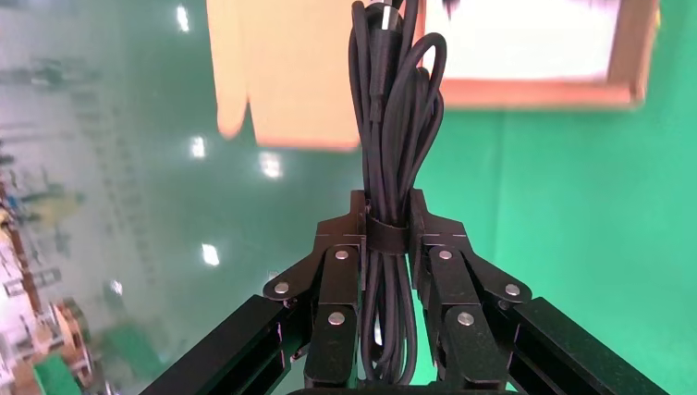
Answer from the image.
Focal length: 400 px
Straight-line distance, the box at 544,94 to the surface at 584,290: 15.3 cm.
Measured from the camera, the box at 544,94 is 27.5 cm away.
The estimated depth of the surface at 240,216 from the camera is 60.1 cm.
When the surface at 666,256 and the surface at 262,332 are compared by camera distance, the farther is the surface at 666,256.
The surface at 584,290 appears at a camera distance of 30.3 cm.
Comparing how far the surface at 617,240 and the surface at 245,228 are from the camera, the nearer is the surface at 617,240.
